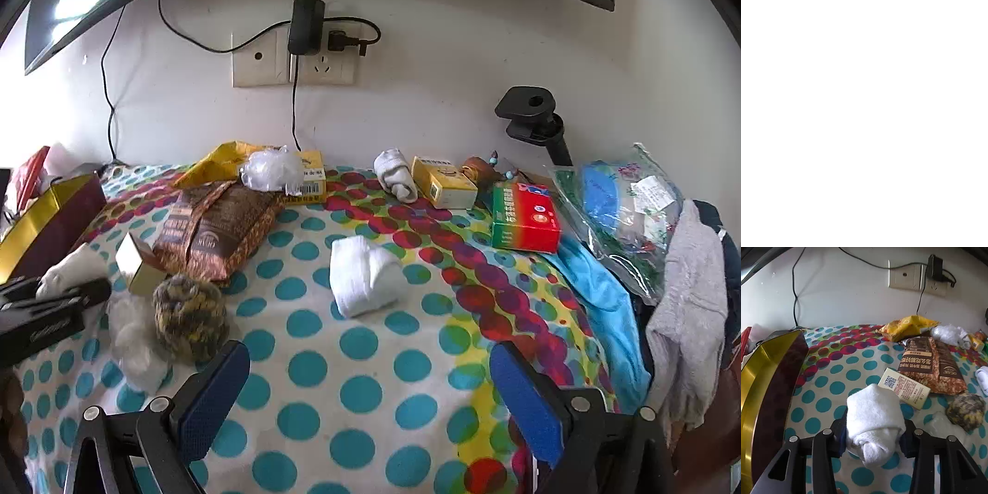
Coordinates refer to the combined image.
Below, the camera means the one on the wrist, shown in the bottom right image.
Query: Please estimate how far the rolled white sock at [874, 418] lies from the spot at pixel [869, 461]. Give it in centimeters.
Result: 3.3
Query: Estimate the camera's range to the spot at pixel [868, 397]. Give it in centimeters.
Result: 9.4
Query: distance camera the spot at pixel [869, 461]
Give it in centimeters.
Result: 6.4
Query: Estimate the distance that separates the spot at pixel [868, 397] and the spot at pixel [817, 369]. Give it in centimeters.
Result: 15.0
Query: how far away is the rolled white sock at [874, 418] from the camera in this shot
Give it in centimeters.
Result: 7.9
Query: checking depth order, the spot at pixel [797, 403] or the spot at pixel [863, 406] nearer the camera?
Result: spot at pixel [863, 406]
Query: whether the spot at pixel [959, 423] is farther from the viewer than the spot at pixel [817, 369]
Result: no
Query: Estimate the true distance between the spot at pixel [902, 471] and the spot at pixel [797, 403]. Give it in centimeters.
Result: 17.4
